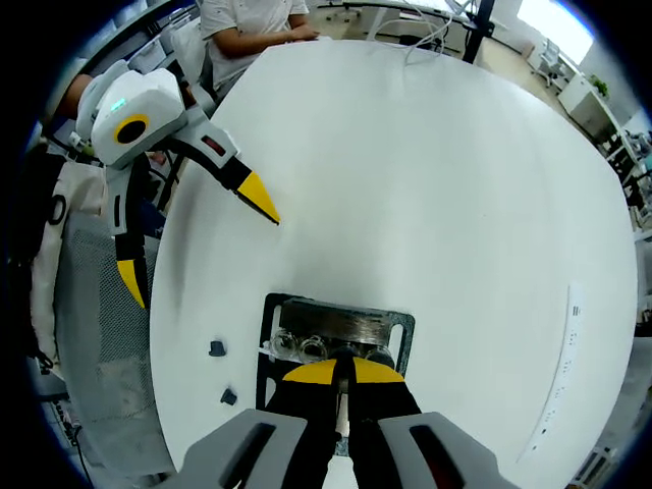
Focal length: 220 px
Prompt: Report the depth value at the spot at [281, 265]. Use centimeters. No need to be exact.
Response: 20

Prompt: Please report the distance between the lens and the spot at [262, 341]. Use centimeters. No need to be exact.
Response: 19

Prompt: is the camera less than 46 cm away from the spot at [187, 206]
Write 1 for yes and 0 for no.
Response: 1

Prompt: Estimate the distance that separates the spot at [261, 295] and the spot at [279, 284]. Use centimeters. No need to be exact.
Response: 2

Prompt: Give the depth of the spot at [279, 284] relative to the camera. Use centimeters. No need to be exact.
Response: 20

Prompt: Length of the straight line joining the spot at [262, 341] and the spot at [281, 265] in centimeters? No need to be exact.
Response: 8

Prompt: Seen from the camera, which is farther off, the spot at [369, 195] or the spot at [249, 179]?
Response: spot at [369, 195]

